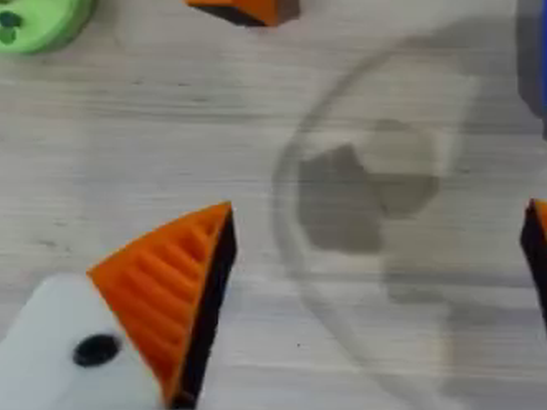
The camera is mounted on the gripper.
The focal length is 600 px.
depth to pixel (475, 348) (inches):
13.7
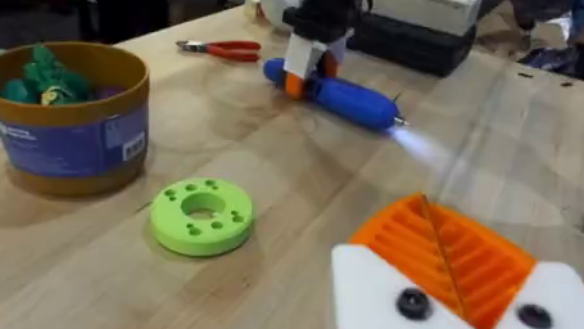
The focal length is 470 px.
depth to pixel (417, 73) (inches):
31.1
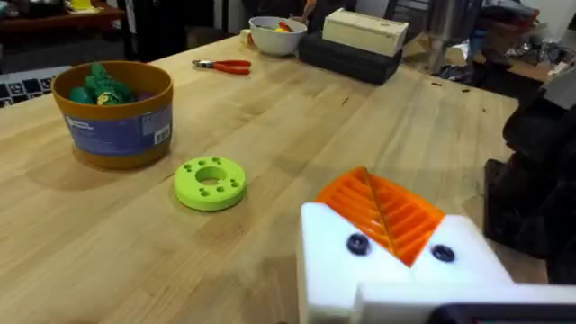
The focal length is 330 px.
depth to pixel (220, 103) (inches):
24.1
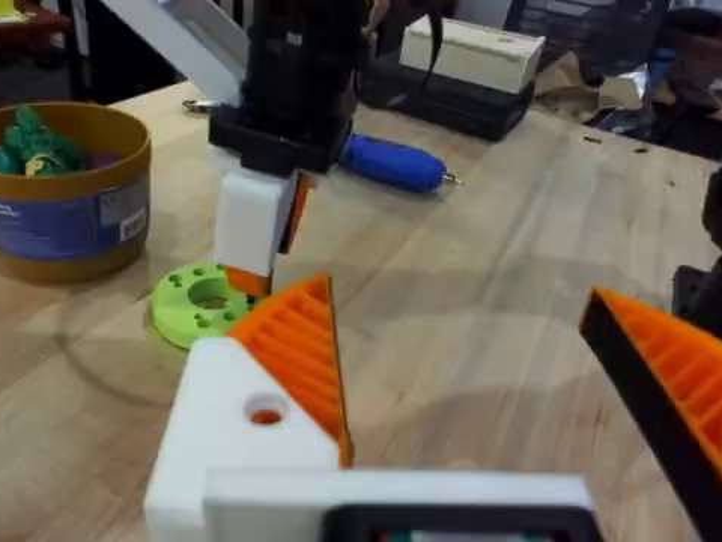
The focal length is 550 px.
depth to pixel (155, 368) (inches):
14.3
